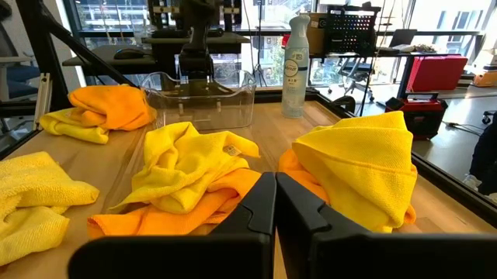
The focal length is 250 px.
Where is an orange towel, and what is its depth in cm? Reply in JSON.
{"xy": [114, 108], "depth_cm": 55.5}
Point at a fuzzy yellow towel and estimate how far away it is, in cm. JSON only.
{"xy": [190, 158], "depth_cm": 35.8}
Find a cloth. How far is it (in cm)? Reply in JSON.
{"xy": [39, 187], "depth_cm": 31.0}
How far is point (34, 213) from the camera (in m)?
0.302
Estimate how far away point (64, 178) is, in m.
0.353
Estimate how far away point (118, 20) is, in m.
3.411
